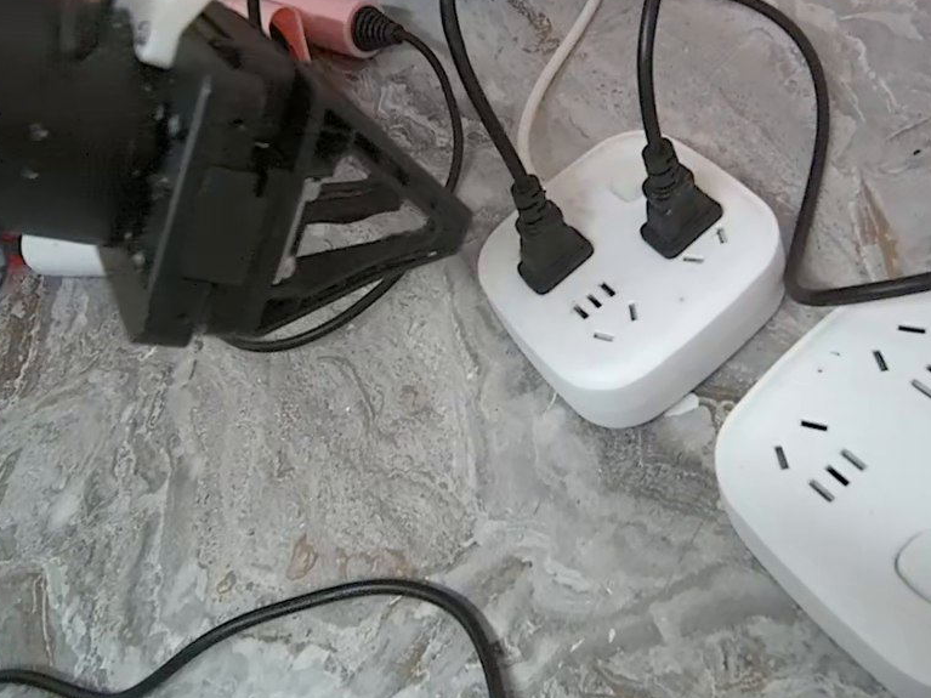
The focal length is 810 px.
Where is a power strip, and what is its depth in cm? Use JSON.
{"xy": [631, 330], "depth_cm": 28.6}
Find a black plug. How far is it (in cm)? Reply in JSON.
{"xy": [680, 209], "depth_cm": 28.9}
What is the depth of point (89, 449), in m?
0.398
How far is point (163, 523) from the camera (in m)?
0.356
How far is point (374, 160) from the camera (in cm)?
23.3
